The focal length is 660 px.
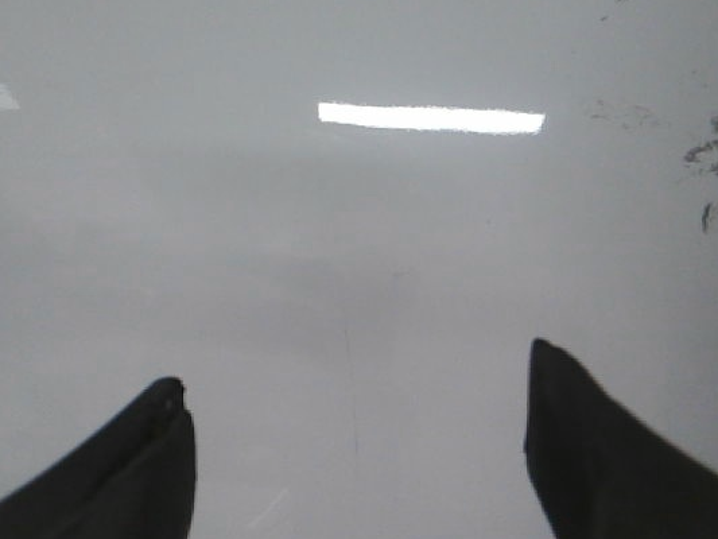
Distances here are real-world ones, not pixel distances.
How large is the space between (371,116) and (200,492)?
22.9 cm

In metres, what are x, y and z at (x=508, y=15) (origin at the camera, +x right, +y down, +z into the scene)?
(0.076, -0.130, 0.336)

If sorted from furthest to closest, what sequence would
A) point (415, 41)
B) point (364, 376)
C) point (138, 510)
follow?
point (364, 376) > point (415, 41) > point (138, 510)

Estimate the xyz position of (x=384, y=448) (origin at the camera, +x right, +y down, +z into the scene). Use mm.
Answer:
(14, 98, 371)

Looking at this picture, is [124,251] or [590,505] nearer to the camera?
[590,505]

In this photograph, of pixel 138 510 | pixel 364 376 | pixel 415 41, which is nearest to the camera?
pixel 138 510

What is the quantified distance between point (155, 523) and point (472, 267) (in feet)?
0.893

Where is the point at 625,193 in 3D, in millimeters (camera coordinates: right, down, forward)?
(137, -39, 343)

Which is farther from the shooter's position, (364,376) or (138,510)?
(364,376)

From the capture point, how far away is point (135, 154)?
349 millimetres

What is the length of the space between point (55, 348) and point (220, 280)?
0.099 meters

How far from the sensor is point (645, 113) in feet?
1.111

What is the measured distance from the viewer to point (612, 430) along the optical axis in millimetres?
91

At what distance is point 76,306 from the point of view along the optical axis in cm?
36.3

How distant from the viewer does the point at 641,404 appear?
0.356m

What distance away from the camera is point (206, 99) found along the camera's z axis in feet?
1.131

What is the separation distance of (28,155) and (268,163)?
0.419 feet

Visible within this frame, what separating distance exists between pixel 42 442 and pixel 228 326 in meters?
0.126

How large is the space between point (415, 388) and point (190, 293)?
133mm

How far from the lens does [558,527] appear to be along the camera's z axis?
0.349 ft

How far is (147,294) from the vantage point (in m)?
0.360

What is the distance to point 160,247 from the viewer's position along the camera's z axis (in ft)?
1.168
